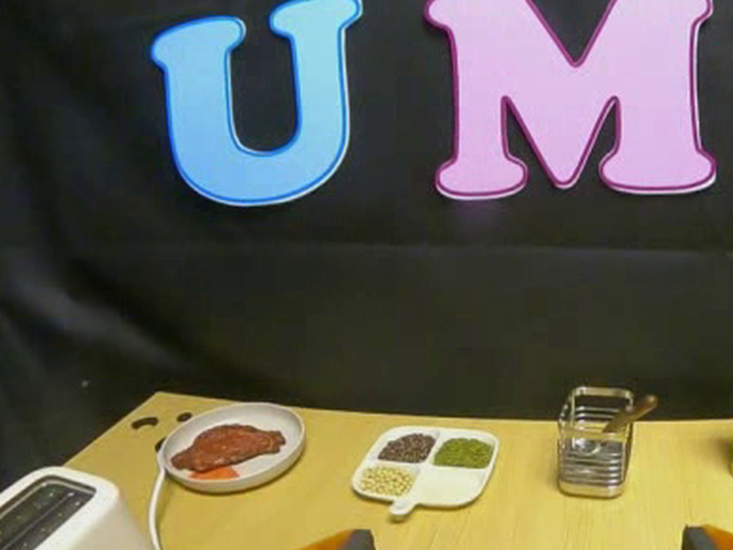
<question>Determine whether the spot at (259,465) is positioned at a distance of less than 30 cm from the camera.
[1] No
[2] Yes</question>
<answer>[1]</answer>
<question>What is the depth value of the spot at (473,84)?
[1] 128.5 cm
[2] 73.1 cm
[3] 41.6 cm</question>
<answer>[2]</answer>
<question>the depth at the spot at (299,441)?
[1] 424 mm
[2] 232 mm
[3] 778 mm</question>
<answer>[3]</answer>
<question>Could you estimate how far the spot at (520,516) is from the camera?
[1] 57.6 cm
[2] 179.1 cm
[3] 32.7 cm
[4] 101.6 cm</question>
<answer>[1]</answer>
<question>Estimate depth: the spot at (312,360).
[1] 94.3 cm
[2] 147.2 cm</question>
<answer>[1]</answer>
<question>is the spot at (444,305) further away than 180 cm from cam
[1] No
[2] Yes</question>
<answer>[1]</answer>
